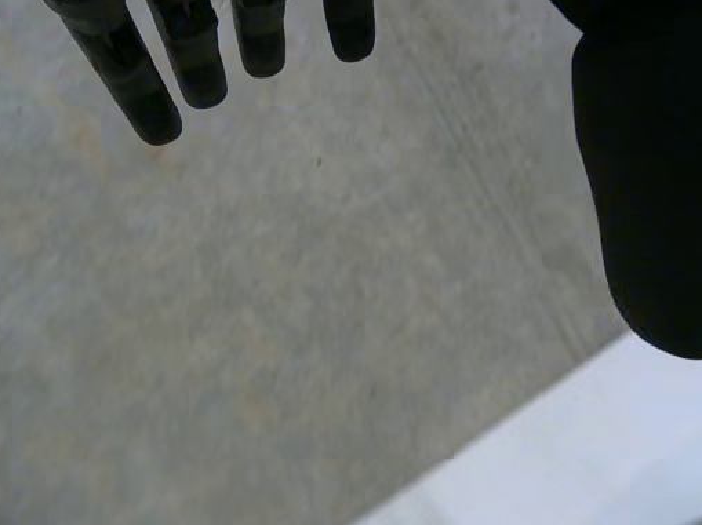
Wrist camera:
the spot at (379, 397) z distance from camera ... 52.7 centimetres
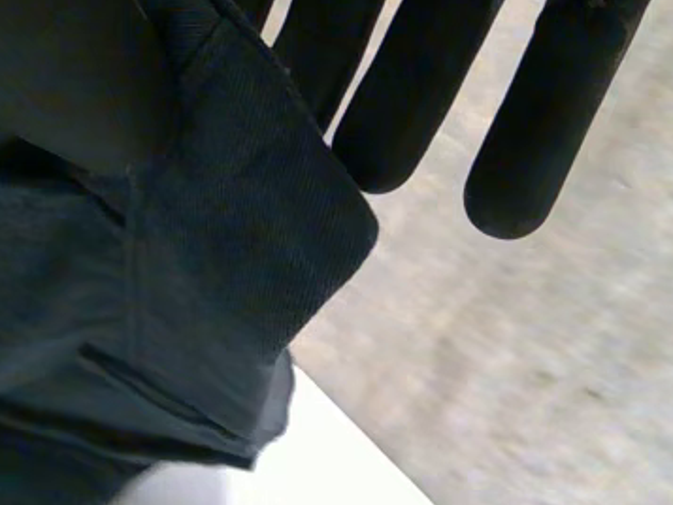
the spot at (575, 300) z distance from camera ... 62.8 centimetres
